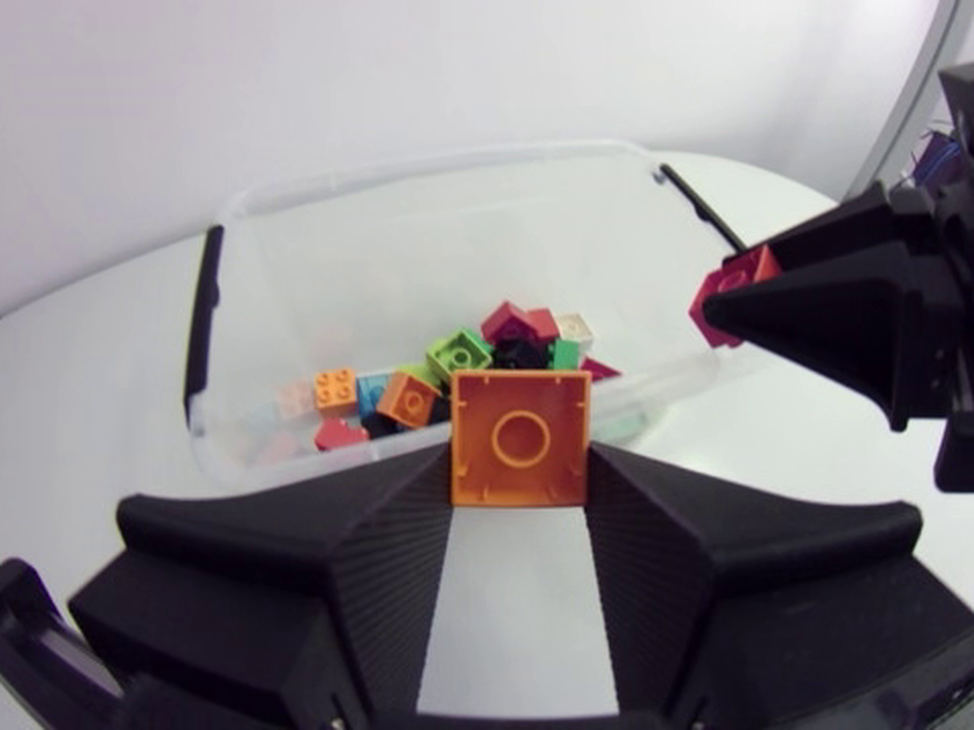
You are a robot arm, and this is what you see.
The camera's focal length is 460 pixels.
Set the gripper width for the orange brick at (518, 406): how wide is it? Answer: 3.1 centimeters.
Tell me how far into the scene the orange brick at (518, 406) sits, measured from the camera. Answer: 10.6 centimeters.
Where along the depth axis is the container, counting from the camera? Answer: 28.0 centimeters.
